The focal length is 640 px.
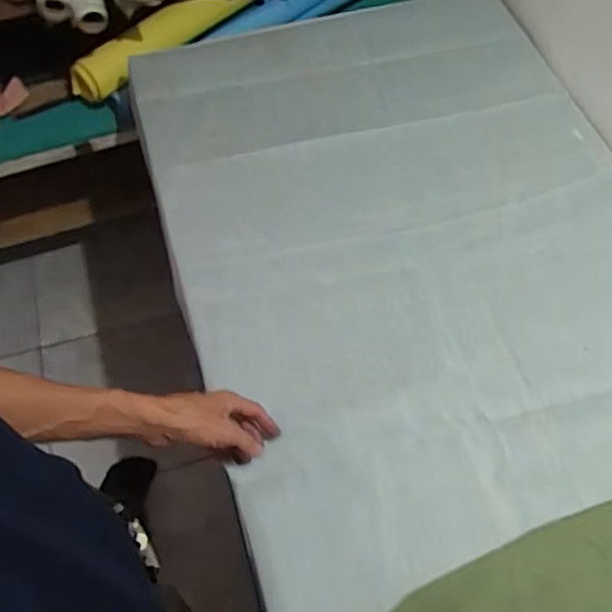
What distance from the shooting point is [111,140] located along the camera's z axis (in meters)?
1.237

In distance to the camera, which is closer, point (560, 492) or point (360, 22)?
point (560, 492)

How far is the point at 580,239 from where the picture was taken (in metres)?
0.938

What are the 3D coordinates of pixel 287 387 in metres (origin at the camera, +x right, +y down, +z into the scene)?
(-0.024, 0.105, 0.826)

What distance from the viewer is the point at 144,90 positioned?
1.075 m

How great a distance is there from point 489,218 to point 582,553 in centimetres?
46.0

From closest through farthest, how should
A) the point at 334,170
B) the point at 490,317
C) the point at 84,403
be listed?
the point at 84,403
the point at 490,317
the point at 334,170

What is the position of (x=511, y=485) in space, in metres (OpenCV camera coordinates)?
(0.239, 0.210, 0.760)

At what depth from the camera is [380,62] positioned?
1118 mm

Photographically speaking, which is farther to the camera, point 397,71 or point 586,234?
point 397,71

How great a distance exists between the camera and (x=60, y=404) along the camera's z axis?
0.578m

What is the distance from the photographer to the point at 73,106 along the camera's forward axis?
122.1cm

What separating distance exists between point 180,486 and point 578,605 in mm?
1009

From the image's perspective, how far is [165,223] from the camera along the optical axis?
36.67 inches

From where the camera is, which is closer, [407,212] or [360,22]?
[407,212]

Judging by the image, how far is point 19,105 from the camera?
4.094 feet

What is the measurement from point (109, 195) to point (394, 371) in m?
1.194

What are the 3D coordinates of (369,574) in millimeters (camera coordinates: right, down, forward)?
(70, 296, 714)

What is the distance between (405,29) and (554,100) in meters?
0.298

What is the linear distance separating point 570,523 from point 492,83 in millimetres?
713

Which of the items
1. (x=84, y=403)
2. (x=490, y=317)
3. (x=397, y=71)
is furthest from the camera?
(x=397, y=71)

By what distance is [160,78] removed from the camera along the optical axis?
1079mm

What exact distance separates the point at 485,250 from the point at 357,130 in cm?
28.1
